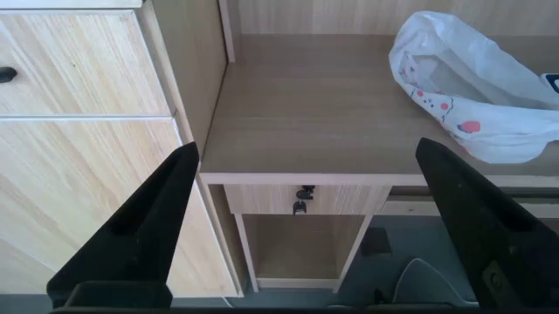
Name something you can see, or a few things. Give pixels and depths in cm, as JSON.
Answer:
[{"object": "white shopping bag", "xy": [472, 78], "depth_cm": 56.6}]

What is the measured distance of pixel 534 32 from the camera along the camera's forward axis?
73.9cm

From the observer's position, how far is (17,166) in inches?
17.24

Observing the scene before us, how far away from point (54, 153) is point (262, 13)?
1.788 feet

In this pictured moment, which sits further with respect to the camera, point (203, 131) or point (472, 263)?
point (203, 131)

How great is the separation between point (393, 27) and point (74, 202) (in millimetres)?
818

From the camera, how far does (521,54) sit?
0.69 metres

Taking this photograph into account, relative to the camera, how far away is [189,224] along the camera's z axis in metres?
0.57

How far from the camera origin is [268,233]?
3.307 feet

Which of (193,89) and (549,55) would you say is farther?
(549,55)

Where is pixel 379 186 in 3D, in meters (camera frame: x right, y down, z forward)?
(0.173, 0.038, 0.492)

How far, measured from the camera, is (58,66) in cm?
31.2

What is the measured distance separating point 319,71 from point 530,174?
0.43m

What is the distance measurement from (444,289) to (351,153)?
85.8 cm

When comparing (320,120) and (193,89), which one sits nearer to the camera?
(193,89)

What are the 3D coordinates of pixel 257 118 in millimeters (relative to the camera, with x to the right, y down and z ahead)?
(-42, -87, 534)

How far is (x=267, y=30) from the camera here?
0.73m

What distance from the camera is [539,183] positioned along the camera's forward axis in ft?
1.49
